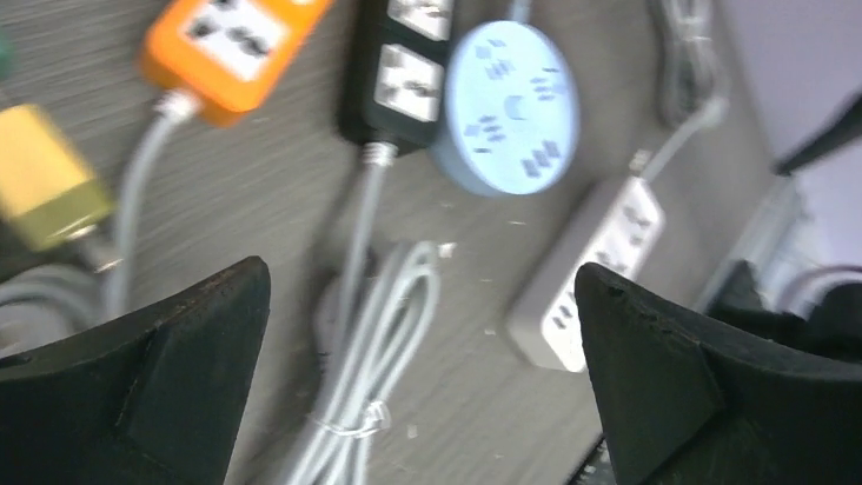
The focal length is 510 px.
- Lateral shift needed to align the end effector with the yellow plug seen at (x=18, y=160)? Reply in plain English.
- 13.0 cm left to line up with the yellow plug seen at (x=18, y=160).
- If the end effector travels 2 cm straight along where it's pointed, does it stop short of the yellow plug seen at (x=18, y=160)? Return a boolean.
- True
